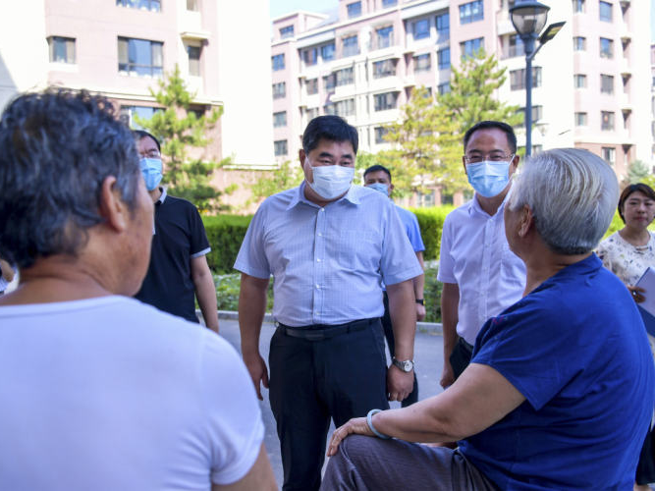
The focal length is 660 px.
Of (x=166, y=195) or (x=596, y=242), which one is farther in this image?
(x=166, y=195)

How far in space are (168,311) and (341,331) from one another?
1.20m

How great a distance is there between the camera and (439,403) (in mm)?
1896

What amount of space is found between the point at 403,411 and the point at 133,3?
30746mm

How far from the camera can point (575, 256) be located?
1.94 meters

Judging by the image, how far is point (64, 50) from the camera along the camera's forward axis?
2715 centimetres

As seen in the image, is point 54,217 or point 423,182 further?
point 423,182

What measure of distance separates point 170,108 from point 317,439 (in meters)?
22.2

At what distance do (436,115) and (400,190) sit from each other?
4961 mm

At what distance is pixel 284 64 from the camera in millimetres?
69344

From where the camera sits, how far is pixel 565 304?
5.86 feet

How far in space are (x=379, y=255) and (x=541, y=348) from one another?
1.72m

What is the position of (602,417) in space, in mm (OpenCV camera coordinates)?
(745, 467, 1784)

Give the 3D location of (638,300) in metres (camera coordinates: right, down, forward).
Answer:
(1.88, 0.33, 3.98)

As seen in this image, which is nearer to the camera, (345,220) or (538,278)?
(538,278)

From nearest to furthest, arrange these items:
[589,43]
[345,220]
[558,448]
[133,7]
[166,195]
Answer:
[558,448] < [345,220] < [166,195] < [133,7] < [589,43]

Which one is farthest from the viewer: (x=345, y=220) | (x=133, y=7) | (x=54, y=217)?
(x=133, y=7)

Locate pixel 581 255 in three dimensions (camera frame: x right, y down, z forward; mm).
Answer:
(749, 30, 1938)

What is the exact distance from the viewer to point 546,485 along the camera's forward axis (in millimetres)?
1795

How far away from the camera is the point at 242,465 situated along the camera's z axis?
115cm

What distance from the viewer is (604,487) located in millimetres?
1818

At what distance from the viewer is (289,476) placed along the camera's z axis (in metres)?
3.22

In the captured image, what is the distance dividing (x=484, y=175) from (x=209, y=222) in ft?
50.4
